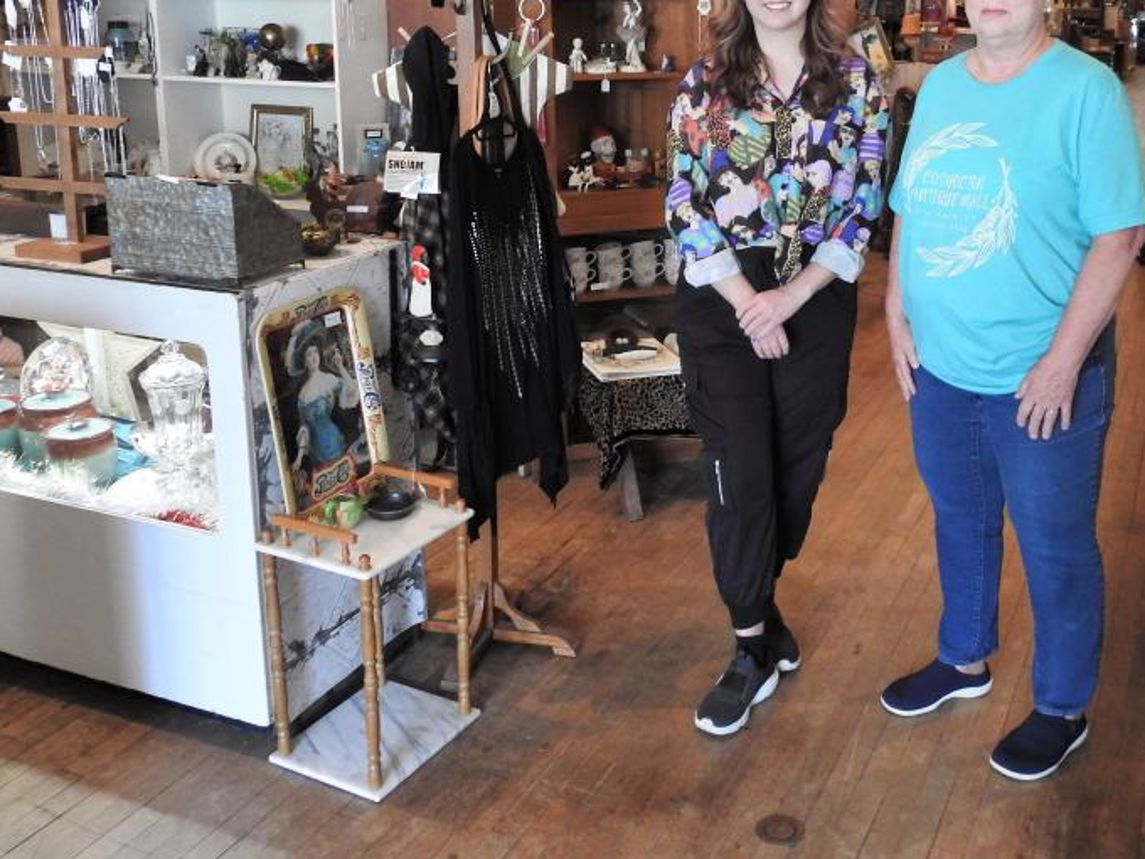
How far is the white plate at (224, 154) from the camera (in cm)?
459.8
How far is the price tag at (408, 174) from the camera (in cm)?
241.2
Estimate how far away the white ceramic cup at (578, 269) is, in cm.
419.5
